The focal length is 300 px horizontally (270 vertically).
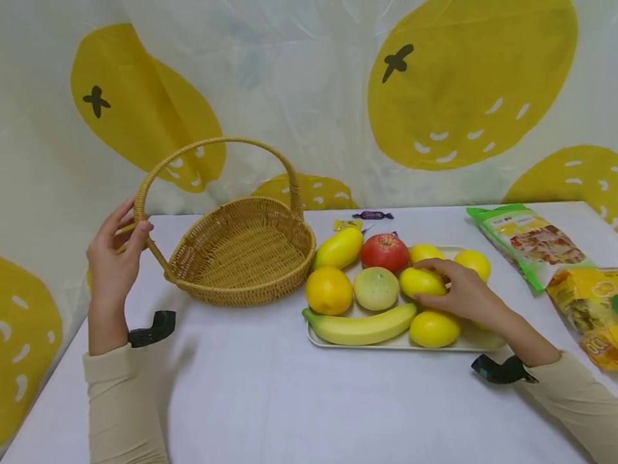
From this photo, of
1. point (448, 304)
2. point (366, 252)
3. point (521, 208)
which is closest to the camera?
point (448, 304)

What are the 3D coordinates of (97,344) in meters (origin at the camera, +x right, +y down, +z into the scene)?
(-0.246, 0.145, 0.354)

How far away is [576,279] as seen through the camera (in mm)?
436

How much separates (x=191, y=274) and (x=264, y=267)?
141 millimetres

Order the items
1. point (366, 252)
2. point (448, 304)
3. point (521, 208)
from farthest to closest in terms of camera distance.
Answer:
1. point (521, 208)
2. point (366, 252)
3. point (448, 304)

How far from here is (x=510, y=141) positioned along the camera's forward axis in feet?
1.87

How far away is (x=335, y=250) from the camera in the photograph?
20.91 inches

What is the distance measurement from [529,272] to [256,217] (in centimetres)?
52.3

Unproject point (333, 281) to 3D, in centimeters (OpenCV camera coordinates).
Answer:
(3.9, 8.7, 47.5)

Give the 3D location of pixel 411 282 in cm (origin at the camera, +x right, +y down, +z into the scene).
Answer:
(16.3, 8.9, 47.6)

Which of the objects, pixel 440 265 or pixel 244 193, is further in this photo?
pixel 244 193

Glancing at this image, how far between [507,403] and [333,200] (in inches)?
19.00

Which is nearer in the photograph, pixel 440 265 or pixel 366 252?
pixel 440 265

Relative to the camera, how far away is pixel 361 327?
0.45 m

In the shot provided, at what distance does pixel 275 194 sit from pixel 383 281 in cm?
33.3

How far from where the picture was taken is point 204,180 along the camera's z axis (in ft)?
2.13

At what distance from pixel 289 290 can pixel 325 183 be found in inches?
10.45

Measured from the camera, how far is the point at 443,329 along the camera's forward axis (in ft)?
1.41

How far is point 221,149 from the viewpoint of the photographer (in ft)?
1.92

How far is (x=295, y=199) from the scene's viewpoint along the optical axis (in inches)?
21.23

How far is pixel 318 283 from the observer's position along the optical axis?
1.577ft

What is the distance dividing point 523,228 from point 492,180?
0.480 feet
